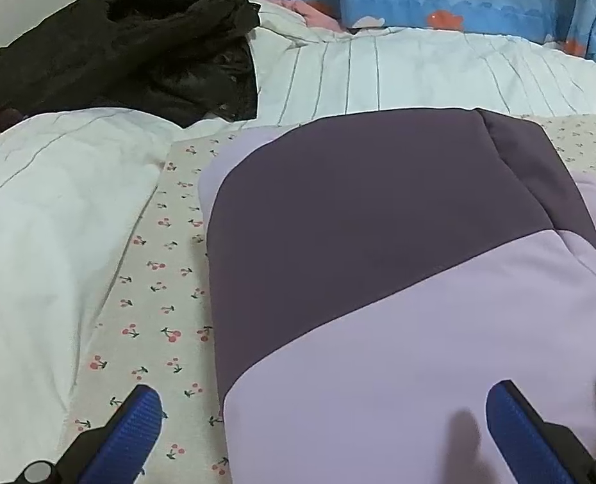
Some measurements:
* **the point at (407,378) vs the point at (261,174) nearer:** the point at (407,378)
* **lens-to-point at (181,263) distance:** 375 millimeters
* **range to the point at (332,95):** 678 millimeters
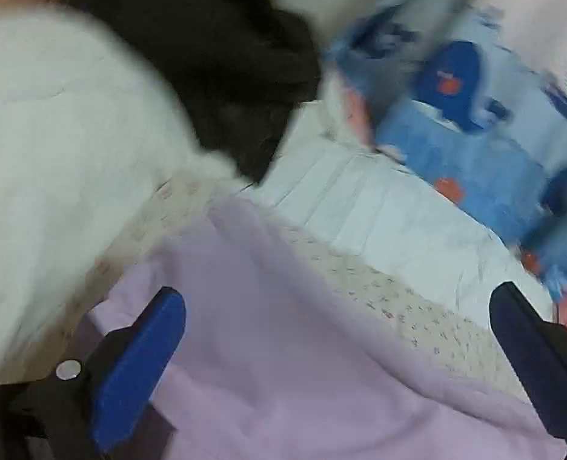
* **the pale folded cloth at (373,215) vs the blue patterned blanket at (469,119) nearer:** the pale folded cloth
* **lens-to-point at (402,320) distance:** 577 millimeters
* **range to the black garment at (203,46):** 488 millimeters
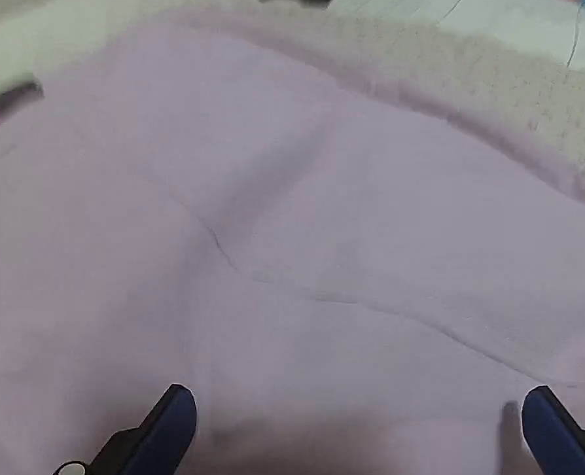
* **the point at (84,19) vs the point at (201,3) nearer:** the point at (84,19)
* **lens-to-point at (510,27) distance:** 575 millimeters
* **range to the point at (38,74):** 381 millimeters
